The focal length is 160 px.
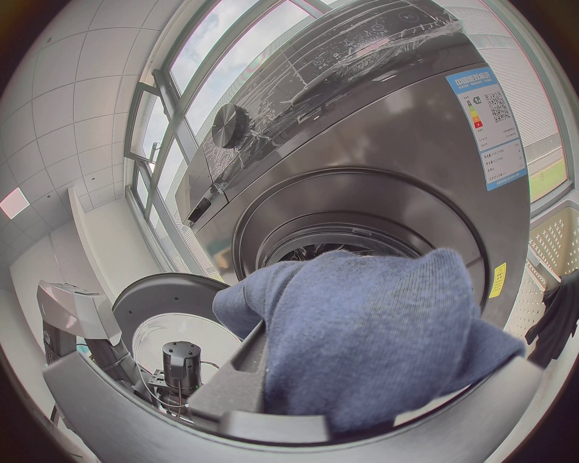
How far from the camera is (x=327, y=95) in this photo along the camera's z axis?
0.376 ft

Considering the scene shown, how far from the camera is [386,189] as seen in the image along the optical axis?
0.14 m

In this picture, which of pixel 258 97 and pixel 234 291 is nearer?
pixel 234 291

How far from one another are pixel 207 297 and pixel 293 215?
0.830ft

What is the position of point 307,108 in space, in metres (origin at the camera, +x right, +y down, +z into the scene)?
(0.017, -0.119, 0.128)

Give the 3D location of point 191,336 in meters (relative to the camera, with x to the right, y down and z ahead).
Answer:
(-0.203, 0.219, 0.252)

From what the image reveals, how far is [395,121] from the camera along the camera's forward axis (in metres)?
0.10

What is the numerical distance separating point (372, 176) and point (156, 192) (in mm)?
3168

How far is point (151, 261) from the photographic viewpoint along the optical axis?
112.93 inches

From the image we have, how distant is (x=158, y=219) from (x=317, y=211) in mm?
3558

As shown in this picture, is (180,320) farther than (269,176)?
Yes

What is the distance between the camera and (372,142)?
0.397ft

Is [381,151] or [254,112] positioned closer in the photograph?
[381,151]

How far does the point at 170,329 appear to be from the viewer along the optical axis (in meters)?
0.25

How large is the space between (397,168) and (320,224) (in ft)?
0.35

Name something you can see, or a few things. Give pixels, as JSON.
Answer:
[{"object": "small yellow sticker", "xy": [498, 280]}]

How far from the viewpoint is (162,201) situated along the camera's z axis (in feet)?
7.19

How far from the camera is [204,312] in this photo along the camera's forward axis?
0.29 m
